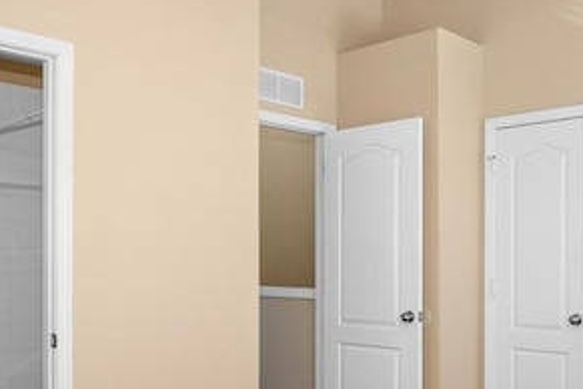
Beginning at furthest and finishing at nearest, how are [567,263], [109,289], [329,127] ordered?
[329,127] > [567,263] > [109,289]

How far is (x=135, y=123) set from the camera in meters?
3.38

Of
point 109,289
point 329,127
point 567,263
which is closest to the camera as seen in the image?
point 109,289

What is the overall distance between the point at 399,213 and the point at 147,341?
1617 mm

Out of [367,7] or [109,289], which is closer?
[109,289]

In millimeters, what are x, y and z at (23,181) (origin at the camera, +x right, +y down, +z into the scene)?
(-1561, -60, 4849)

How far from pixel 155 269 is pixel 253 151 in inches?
30.8

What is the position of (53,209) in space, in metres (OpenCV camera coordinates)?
(-0.91, 0.07, 3.14)

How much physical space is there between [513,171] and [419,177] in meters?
0.58

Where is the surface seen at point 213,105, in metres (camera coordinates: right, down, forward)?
(-0.34, -0.41, 3.65)

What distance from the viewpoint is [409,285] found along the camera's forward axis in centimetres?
416

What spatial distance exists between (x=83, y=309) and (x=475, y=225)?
90.0 inches

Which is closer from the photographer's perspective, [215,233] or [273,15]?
[215,233]

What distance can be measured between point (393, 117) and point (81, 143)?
1.88 metres

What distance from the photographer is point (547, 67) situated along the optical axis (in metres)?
4.12

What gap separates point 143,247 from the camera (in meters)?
3.36

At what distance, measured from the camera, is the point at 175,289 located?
136 inches

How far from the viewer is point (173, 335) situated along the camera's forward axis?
3421 millimetres

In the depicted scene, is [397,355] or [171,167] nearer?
[171,167]

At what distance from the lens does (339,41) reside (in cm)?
476

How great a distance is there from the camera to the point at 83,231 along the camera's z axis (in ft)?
10.5

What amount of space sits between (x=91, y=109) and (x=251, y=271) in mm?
1050

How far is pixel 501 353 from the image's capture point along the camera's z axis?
167 inches
